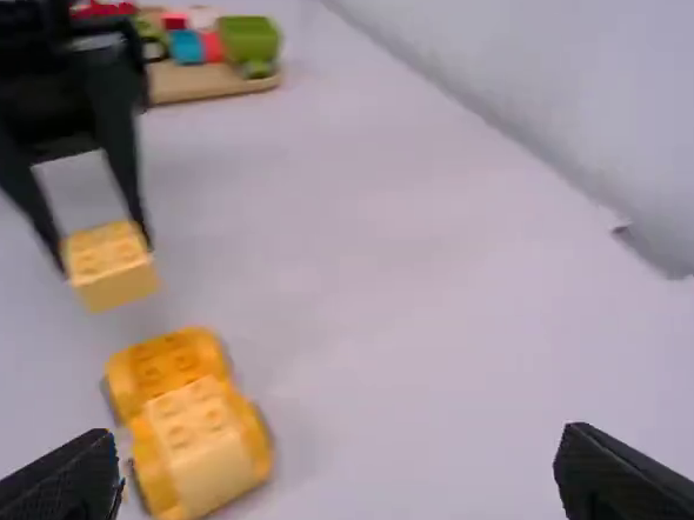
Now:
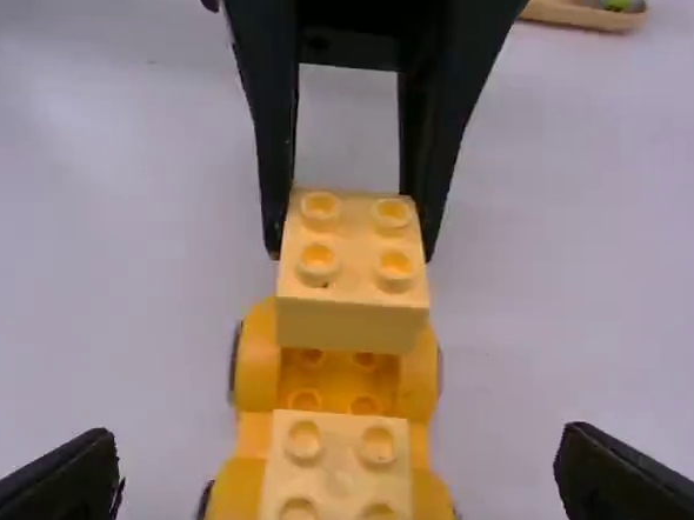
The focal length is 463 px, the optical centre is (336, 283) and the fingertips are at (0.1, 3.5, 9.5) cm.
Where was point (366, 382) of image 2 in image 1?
[187, 373]
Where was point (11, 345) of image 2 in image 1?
out of view
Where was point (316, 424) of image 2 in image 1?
[167, 398]
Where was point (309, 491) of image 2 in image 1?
[177, 423]
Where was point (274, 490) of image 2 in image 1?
[161, 431]
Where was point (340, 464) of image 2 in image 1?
[186, 407]
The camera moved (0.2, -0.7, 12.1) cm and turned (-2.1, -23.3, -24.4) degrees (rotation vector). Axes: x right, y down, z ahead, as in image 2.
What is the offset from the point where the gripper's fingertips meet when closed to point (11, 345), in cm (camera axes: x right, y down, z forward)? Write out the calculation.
In image 1: out of view, so can't triangulate
Depth by eye ≈ 15.5 cm
Right of the camera ≈ -11.1 cm
Down from the camera ≈ 2.1 cm
From the fingertips = (right, down, depth) - fingertips = (-11.1, 2.1, 15.5) - (0.1, 3.5, 9.5) = (-11.2, -1.4, 6.0) cm
Between the fingers? no
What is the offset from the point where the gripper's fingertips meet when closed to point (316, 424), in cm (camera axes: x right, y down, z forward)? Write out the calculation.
In image 1: (167, 398)
Lens distortion: small
Without the rotation = (167, 398) rotated by (2.1, 23.3, 24.4) degrees = (332, 337)
Shift in y = 337 - 424 = -87 px
Pixels from centre = 337 - 283 = 54 px
Depth = (focal length · move down - pixels from centre · move ahead) / shift = (463 · (-0.7) - 54 · 12.1) / (-87) = (-324.1 - 653.4) / (-87) = -977.5 / (-87) = 11.2 cm
Right of the camera = (x - centre x) · depth / focal length = (316 - 336) · 11.2 / 463 = -0.5 cm
Down from the camera = (y - centre y) · depth / focal length = (424 - 283) · 11.2 / 463 = 3.4 cm
From the fingertips = (right, down, depth) - fingertips = (-0.5, 3.4, 11.2) - (0.1, 3.5, 9.5) = (-0.6, -0.1, 1.7) cm
Between the fingers? no
